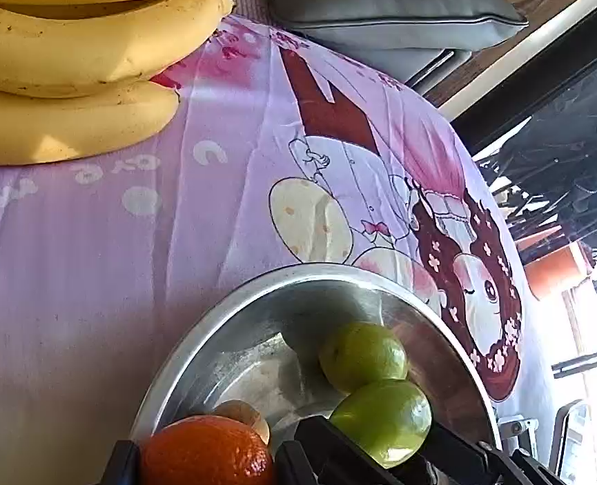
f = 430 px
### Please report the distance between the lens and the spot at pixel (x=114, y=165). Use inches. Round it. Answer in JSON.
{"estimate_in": 8}

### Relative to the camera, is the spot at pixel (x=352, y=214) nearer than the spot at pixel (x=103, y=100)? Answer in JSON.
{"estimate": false}

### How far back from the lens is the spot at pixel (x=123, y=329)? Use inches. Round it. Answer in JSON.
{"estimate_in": 6}

